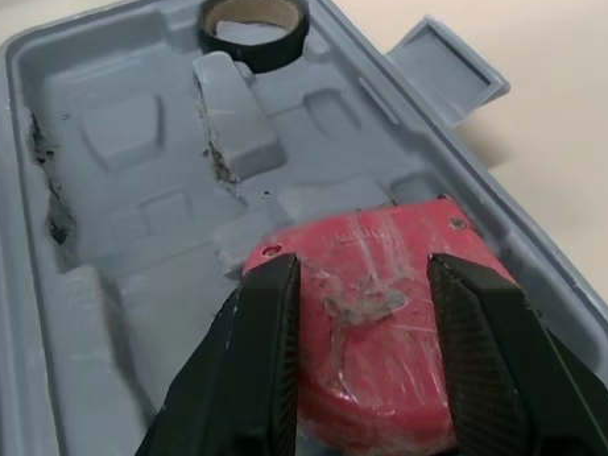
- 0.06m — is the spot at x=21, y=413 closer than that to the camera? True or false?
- false
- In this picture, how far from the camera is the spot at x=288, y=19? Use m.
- 0.188m from the camera.
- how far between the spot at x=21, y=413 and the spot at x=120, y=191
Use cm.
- Around 7.2cm, point to point.
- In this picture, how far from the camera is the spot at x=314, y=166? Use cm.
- 15.2cm, roughly.
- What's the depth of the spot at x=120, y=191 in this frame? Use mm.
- 156mm.
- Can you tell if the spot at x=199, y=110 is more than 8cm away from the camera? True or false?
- true
